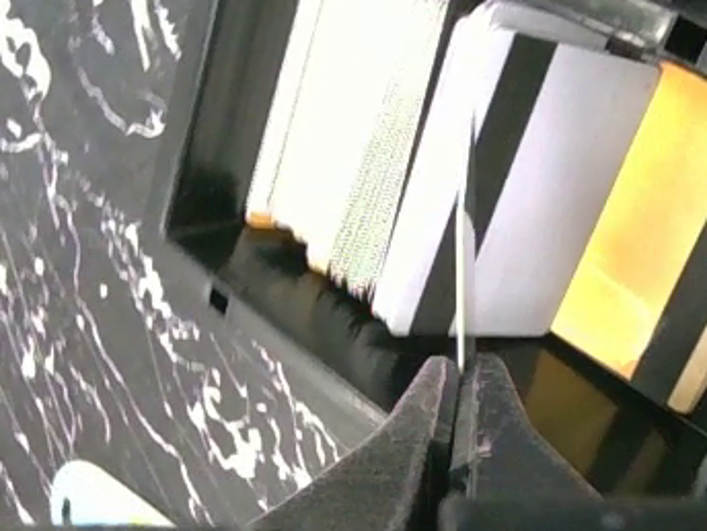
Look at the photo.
depth of pixel (671, 433) (meters) = 0.237
pixel (311, 136) depth (from camera) (meters) = 0.247
real distance pixel (370, 459) to pixel (229, 204) (meters) = 0.179
distance from pixel (292, 468) to pixel (311, 136) (meters) = 0.163
measured distance pixel (675, 425) to pixel (407, 178) (meters) = 0.102
depth of pixel (407, 178) (meters) = 0.226
distance from camera to pixel (675, 425) (meters) = 0.240
